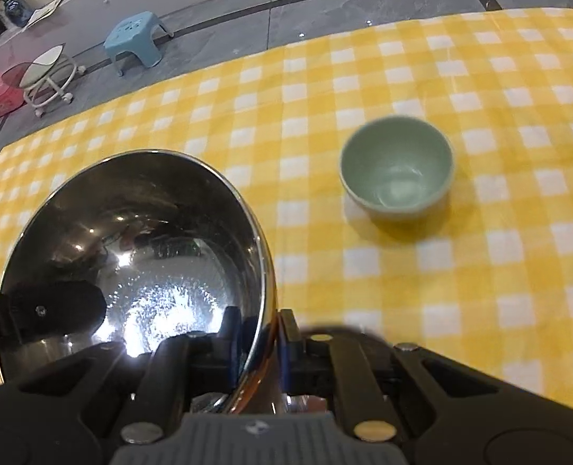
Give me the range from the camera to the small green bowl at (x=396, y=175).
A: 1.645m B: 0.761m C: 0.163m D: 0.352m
D
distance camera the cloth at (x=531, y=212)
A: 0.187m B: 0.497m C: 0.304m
C
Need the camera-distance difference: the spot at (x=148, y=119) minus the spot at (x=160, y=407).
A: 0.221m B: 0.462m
B
